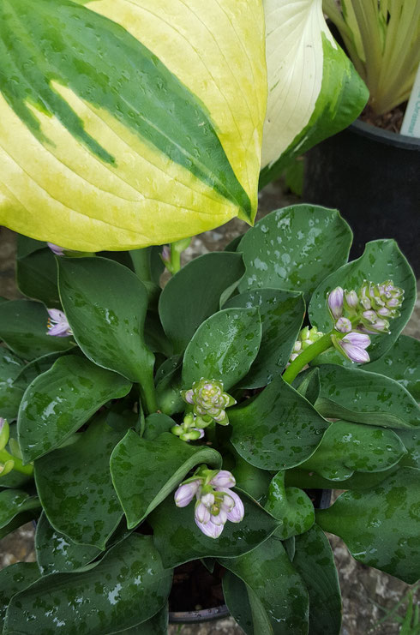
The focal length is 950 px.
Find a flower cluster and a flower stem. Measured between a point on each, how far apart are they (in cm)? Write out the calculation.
Flower cluster: at (363, 315), depth: about 45.0 cm
Flower stem: at (309, 356), depth: about 50.3 cm
Difference in the image plane: about 2.9 cm
Depth difference = 50.3 - 45.0 = 5.3 cm
Straight-line distance = sqrt(difference in the image plane^2 + depth difference^2) = sqrt(2.9^2 + 5.3^2) = 6.0 cm
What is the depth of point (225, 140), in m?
0.475
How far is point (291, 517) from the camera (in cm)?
52.3
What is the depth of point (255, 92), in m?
0.484
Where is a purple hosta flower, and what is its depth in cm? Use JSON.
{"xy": [211, 500], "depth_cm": 45.4}
